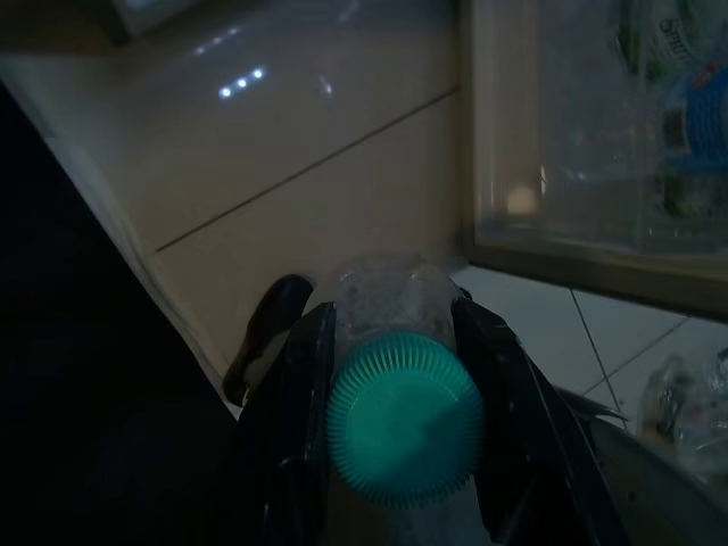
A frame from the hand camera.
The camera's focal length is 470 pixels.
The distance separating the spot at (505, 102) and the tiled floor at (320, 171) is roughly 27 cm.
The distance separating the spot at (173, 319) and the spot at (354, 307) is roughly 61 cm.
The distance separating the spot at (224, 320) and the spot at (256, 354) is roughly 7 cm.
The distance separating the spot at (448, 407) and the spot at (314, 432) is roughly 2 cm.
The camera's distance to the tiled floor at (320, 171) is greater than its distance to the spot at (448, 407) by 59 cm.
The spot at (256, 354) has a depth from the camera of 67 cm.
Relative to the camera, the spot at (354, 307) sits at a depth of 11 cm.
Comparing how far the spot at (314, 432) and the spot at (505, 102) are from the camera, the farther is the spot at (505, 102).
